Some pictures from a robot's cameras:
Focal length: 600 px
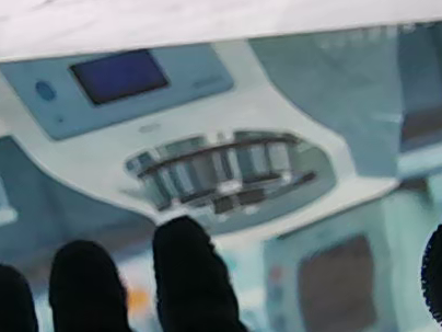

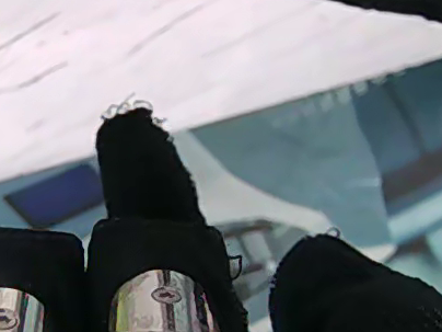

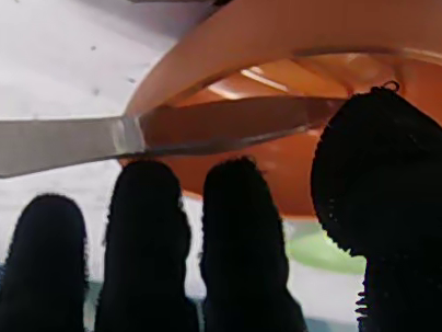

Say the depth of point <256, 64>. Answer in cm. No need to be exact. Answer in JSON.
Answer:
{"answer_cm": 11}
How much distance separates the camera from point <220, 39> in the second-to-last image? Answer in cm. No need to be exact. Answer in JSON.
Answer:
{"answer_cm": 36}
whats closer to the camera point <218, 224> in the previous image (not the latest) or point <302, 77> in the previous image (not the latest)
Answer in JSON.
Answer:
{"answer": "point <302, 77> in the previous image (not the latest)"}
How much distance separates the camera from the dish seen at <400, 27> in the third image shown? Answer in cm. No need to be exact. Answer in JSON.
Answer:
{"answer_cm": 11}
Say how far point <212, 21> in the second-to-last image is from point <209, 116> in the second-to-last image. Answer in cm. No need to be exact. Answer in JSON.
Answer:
{"answer_cm": 21}
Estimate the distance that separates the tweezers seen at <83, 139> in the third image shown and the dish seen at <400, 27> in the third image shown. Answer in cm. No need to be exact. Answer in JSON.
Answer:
{"answer_cm": 6}
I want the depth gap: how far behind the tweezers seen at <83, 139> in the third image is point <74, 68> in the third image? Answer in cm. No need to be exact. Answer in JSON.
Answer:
{"answer_cm": 8}
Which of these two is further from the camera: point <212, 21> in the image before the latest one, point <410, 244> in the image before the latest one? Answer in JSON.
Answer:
{"answer": "point <410, 244> in the image before the latest one"}
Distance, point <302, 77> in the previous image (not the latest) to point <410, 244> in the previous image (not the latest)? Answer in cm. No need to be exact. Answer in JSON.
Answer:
{"answer_cm": 55}
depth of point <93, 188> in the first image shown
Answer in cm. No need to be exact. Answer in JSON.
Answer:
{"answer_cm": 73}
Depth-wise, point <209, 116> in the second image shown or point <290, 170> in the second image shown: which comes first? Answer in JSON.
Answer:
{"answer": "point <209, 116> in the second image shown"}
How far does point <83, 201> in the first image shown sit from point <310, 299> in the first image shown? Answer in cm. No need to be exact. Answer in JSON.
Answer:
{"answer_cm": 38}
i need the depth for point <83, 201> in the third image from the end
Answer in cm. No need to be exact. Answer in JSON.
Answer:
{"answer_cm": 71}
